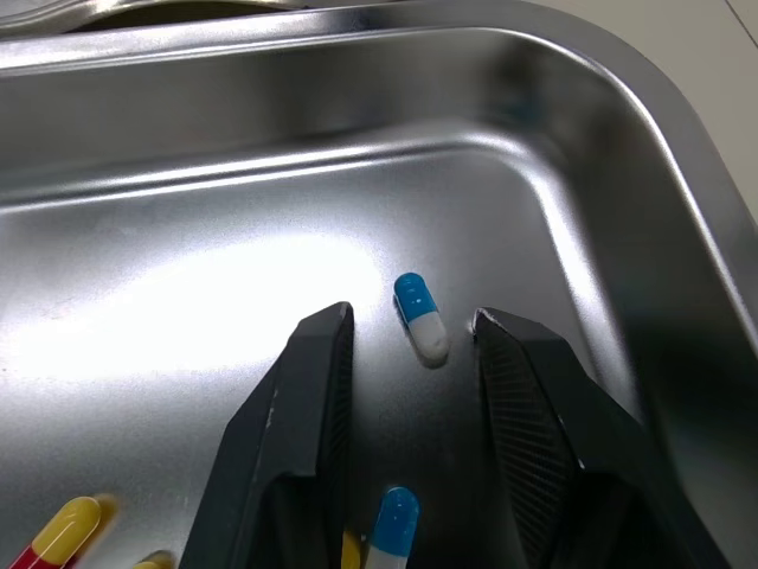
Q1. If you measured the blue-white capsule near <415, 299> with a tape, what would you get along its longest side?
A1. 0.021 m

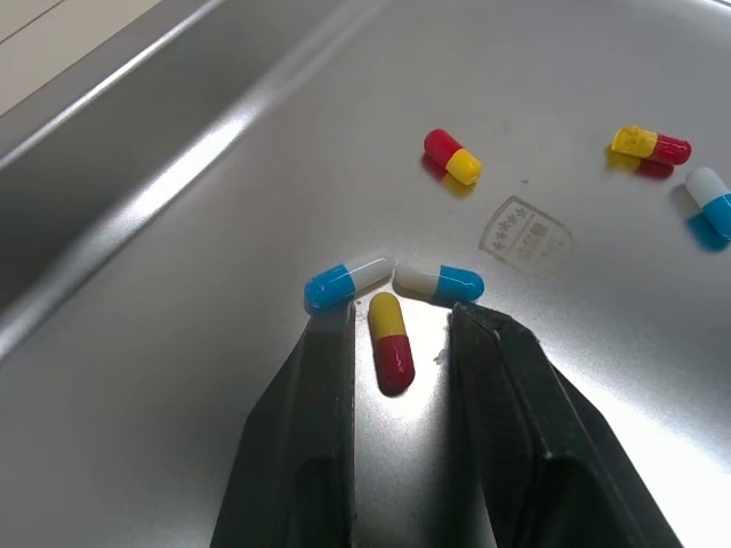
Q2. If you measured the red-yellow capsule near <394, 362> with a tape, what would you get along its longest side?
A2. 0.023 m

